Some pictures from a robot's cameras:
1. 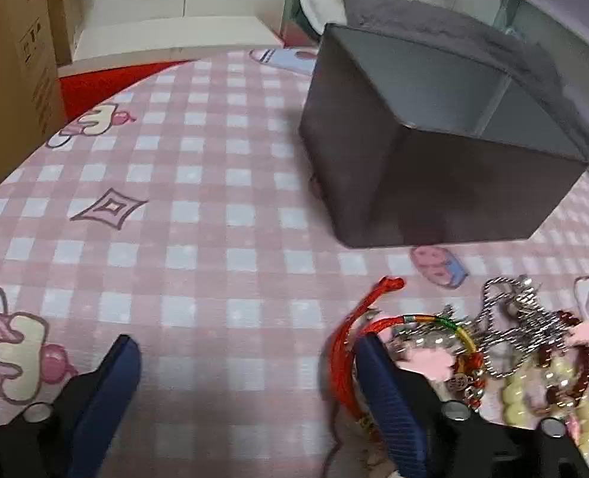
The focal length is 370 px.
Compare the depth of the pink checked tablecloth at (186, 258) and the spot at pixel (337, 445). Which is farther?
The pink checked tablecloth at (186, 258).
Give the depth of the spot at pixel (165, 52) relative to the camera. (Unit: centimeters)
Roughly 90.2 centimeters.
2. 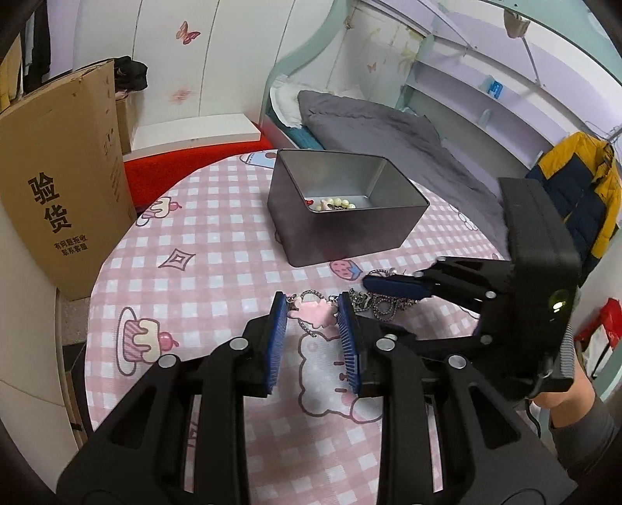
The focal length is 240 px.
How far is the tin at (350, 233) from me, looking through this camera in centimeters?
Roughly 20.6 centimeters.
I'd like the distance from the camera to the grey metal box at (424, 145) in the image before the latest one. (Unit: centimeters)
Roughly 12.0 centimeters.
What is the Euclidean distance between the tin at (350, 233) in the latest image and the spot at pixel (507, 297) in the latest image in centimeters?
Roughly 13.8 centimeters.
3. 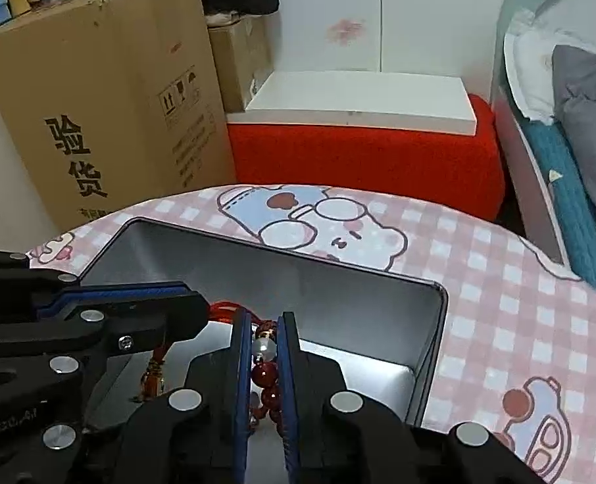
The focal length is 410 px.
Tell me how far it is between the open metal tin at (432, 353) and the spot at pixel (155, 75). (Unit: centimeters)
Roughly 72.3 centimeters.
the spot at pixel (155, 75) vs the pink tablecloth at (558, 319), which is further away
The spot at pixel (155, 75).
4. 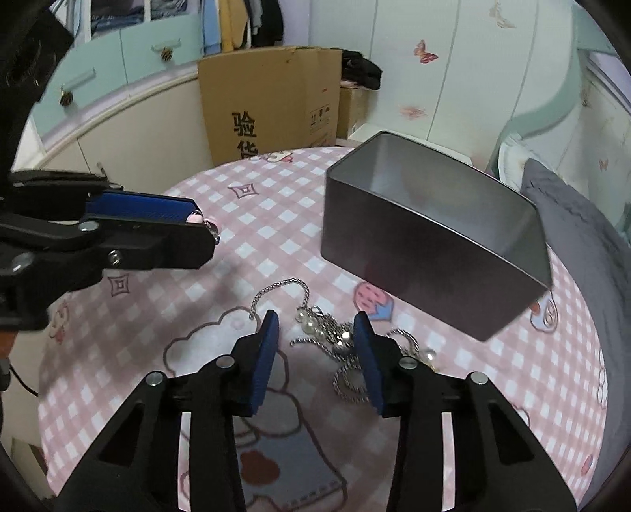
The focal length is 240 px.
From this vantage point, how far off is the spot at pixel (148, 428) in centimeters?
Roughly 4.1 centimeters.
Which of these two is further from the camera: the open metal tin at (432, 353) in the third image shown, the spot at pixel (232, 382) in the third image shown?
The open metal tin at (432, 353) in the third image shown.
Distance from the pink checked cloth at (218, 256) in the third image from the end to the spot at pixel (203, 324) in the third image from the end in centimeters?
Roughly 6.4 centimeters.
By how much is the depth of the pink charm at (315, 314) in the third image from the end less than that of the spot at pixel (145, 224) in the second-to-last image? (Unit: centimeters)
6.1 centimeters.
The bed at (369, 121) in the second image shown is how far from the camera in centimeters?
Roughly 119.8 centimeters.
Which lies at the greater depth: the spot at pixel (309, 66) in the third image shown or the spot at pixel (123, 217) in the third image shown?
The spot at pixel (309, 66) in the third image shown.
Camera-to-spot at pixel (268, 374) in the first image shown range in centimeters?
Roughly 12.0 centimeters.
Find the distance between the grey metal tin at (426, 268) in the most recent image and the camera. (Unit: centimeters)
Roughly 12.3 centimeters.
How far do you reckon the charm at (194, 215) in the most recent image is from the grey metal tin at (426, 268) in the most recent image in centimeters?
Roughly 12.1 centimeters.
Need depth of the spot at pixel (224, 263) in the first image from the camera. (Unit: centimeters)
Roughly 14.4 centimeters.
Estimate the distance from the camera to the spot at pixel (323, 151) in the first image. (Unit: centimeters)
Roughly 17.6 centimeters.
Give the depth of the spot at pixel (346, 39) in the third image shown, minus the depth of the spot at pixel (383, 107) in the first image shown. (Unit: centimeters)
104.7 centimeters.
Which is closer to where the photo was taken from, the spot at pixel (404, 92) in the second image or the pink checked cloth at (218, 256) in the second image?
The pink checked cloth at (218, 256) in the second image.
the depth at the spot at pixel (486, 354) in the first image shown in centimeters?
Roughly 14.3 centimeters.
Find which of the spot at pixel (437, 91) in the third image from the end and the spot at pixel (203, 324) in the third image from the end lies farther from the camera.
The spot at pixel (437, 91) in the third image from the end.
